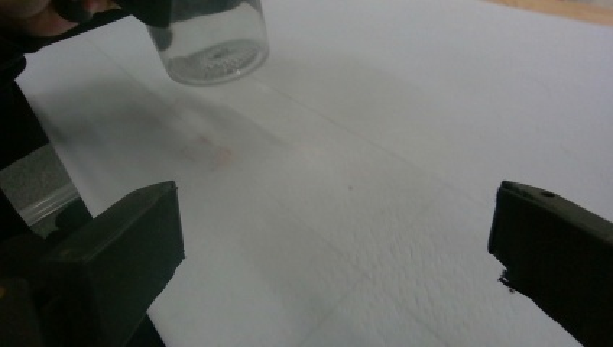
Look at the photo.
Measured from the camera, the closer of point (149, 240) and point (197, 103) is point (149, 240).
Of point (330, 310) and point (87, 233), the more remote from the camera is point (330, 310).
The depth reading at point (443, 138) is 0.26 m.
